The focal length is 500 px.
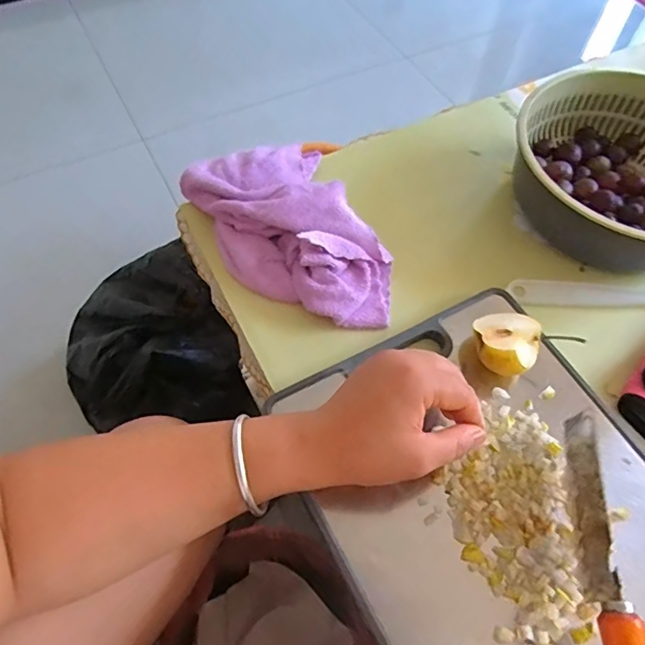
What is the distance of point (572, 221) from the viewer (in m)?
0.467

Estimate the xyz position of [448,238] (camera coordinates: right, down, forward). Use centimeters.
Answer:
(12.8, -8.5, 50.9)

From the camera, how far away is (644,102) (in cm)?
53.0

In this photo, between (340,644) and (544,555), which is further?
(340,644)

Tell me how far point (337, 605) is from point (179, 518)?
35.8 centimetres

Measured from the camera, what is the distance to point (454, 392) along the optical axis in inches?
12.63

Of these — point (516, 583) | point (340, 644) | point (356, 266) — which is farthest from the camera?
point (340, 644)

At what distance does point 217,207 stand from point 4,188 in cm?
92.6

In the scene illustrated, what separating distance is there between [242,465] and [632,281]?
404 millimetres

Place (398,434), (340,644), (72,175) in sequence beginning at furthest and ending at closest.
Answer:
(72,175) > (340,644) > (398,434)

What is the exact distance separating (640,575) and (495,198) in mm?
378

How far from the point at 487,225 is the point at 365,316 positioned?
182 millimetres

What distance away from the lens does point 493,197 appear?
54.0cm

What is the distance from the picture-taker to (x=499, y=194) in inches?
21.34

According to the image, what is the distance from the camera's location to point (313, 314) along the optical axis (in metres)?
0.442

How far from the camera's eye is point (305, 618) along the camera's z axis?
0.588 metres

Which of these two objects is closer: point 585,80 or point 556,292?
point 556,292

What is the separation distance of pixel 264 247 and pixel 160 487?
240 millimetres

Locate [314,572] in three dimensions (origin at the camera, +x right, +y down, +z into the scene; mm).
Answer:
(-9, 298, 602)

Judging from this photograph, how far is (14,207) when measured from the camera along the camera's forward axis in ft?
3.864

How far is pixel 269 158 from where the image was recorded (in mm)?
526

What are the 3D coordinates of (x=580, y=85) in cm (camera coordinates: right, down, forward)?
(27.3, -25.1, 53.3)
